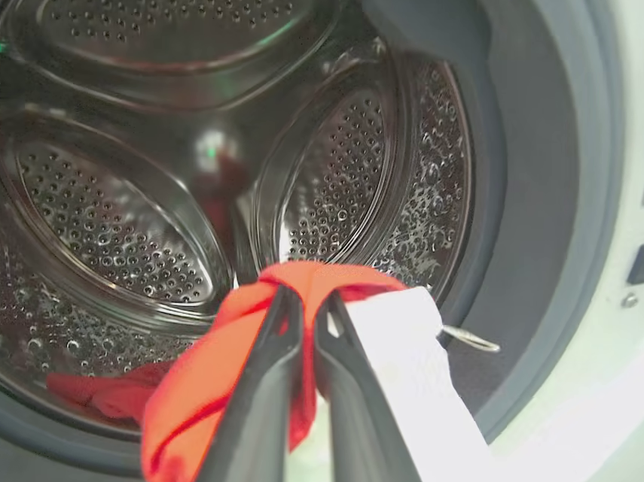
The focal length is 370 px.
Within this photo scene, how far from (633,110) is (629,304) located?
9.6 centimetres

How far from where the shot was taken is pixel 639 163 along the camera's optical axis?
139 millimetres

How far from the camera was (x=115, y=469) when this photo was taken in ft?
0.680

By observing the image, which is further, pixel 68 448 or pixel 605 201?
pixel 68 448

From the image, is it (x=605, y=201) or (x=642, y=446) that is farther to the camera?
(x=642, y=446)

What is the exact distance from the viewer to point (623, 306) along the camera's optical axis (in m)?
0.173

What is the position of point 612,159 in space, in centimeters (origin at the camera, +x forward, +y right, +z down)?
(13.5, 10.9, -3.1)

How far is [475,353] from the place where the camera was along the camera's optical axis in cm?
18.4

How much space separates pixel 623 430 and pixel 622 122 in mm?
170

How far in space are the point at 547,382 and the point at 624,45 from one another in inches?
5.88

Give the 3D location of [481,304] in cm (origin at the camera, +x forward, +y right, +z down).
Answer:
(17.7, 7.6, 3.1)

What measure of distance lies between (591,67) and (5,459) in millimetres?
295

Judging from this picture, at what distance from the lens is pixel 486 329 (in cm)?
17.7

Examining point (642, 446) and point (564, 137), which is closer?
point (564, 137)

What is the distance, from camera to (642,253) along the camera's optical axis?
16.1 cm

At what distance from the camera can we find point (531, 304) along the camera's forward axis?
157 mm

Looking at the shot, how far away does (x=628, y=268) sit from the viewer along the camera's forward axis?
163mm

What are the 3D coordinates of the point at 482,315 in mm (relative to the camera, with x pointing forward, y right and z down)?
(178, 77, 36)

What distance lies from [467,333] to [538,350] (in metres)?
0.033

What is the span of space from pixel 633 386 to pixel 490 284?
4.18 inches

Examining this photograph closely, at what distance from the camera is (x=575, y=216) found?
13.3 centimetres
